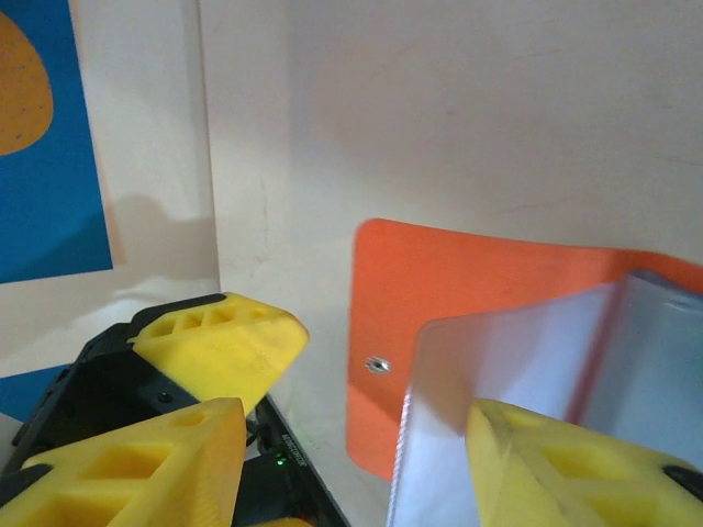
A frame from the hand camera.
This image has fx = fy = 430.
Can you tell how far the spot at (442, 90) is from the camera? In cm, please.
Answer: ~17 cm
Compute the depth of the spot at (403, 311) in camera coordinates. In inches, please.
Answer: ~8 in
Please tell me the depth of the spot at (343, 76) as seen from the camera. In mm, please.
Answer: ~229 mm
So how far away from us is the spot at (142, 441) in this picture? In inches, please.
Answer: ~3 in
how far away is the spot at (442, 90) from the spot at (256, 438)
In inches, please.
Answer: ~17 in
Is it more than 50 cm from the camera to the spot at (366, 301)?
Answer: nope
